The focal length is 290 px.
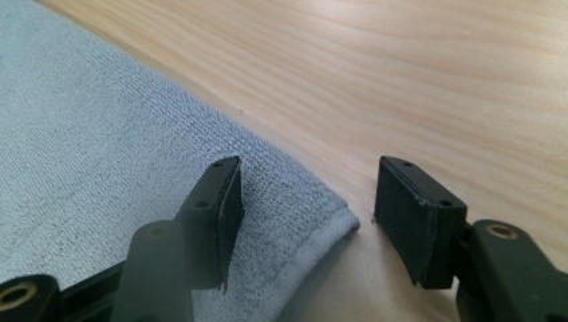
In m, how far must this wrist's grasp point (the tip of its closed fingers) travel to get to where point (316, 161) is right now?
0.016

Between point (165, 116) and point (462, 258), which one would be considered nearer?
point (462, 258)

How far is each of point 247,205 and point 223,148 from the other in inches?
1.19

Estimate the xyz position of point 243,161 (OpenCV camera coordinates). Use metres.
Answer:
(-0.015, 0.000, 0.111)

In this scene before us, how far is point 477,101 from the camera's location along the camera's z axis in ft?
0.399

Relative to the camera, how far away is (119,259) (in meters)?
0.101

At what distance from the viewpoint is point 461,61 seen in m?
0.132

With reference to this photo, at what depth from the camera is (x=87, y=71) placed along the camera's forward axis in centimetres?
17.6

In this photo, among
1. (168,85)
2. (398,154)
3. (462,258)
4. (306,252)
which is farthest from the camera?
(168,85)

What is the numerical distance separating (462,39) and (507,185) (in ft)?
0.245

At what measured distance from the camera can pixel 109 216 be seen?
11.6cm

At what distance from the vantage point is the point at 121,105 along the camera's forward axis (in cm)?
15.9

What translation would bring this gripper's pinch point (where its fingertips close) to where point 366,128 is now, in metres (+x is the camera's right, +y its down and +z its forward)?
(0.027, -0.021, 0.015)

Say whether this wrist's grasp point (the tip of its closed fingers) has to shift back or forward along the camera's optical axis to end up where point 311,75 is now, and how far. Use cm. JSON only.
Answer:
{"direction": "forward", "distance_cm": 3.6}

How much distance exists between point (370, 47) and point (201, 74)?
3.68 inches

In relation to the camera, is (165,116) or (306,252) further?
(165,116)

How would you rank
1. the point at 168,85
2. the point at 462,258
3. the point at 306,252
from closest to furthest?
1. the point at 462,258
2. the point at 306,252
3. the point at 168,85

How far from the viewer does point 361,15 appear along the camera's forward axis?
0.160 metres

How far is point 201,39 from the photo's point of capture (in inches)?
7.14

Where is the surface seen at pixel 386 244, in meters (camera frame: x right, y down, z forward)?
(0.037, 0.030, 0.105)

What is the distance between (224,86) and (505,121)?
13.0cm

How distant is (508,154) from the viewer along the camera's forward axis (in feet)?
0.357

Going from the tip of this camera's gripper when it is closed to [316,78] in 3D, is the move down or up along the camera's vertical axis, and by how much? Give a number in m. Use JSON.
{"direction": "up", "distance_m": 0.048}

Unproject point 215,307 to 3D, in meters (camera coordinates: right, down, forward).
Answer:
(-0.021, 0.045, 0.089)

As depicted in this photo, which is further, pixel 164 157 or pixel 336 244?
pixel 164 157

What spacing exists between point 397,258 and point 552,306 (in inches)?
2.29

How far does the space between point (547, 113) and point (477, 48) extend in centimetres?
4.1
